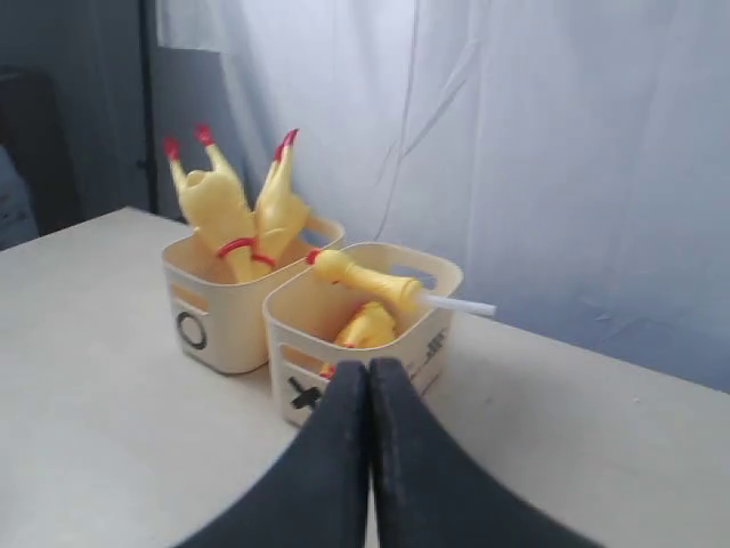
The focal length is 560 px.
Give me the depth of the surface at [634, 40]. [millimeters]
737 mm

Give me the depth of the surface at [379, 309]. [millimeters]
760 mm

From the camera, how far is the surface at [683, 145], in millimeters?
750 mm

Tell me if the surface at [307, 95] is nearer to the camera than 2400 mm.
yes

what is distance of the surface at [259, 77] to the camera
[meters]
1.163 m

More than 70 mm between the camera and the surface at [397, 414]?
yes

